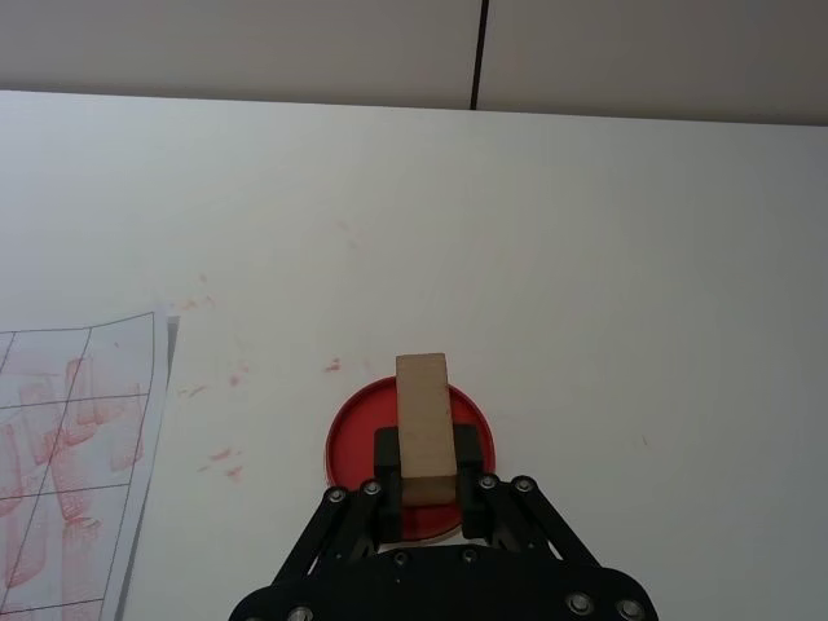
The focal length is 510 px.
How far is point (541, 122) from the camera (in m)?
0.33
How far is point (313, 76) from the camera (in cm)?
34.6
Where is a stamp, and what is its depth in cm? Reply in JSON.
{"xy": [424, 427], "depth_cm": 16.4}
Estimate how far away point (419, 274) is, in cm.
26.5
